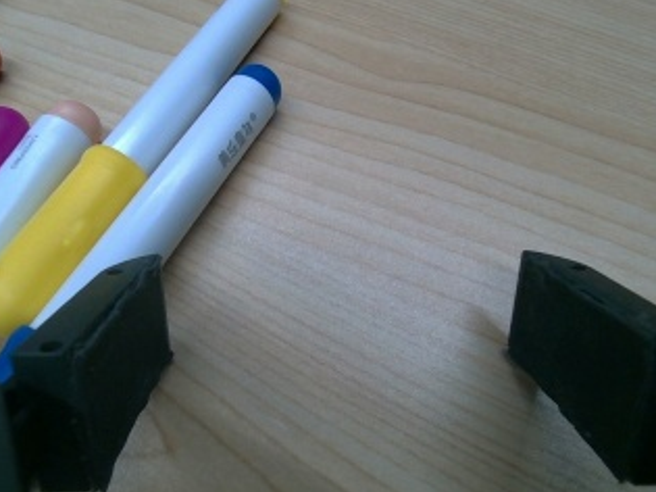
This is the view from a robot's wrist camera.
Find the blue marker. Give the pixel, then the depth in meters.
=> [194, 174], 0.107m
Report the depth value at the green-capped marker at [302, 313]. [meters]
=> not found
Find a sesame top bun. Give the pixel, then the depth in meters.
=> sesame top bun not visible
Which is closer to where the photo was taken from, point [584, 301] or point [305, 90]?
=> point [584, 301]
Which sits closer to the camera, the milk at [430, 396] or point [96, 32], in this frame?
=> not visible
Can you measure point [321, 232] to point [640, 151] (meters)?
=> 0.097
